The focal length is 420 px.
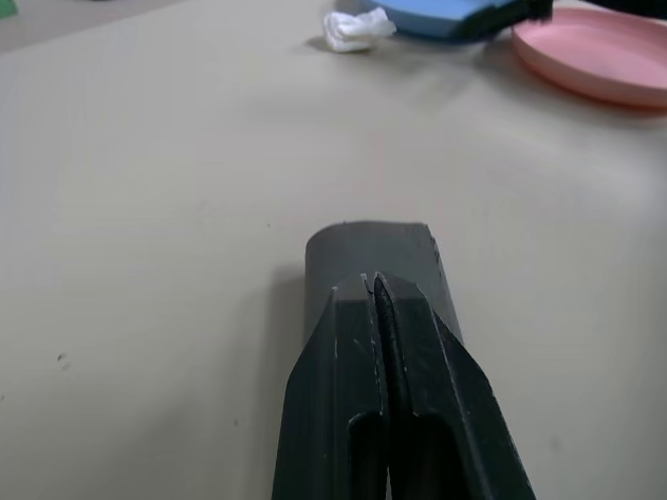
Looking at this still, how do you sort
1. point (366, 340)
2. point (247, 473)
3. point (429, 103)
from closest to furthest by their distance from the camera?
point (366, 340)
point (247, 473)
point (429, 103)

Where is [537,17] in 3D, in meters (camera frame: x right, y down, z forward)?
(0.168, -0.192, 0.339)

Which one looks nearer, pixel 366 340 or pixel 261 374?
pixel 366 340

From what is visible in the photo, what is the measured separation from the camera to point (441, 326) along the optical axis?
0.232ft

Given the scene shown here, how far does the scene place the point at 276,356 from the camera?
0.528ft

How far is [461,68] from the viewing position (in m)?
0.357

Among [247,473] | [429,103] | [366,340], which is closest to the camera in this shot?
[366,340]

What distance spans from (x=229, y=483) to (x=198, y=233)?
0.117m

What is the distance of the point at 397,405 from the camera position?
0.197ft

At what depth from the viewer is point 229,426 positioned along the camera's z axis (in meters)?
0.142

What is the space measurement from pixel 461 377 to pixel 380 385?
12 mm

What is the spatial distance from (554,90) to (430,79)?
0.101m

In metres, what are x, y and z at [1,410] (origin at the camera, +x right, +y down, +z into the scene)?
(-0.114, 0.055, 0.142)

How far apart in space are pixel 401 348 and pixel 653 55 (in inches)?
18.44

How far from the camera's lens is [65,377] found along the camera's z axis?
0.492ft

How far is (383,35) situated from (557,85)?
16.1 centimetres

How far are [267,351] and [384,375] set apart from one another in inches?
4.18

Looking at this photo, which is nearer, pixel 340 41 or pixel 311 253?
pixel 311 253

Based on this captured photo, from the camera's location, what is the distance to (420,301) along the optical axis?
74 millimetres

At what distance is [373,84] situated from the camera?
0.330 metres

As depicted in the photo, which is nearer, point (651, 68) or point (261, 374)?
point (261, 374)

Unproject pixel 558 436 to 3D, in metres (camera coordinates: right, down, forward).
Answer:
(0.080, 0.066, 0.147)

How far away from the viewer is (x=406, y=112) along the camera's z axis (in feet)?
0.988
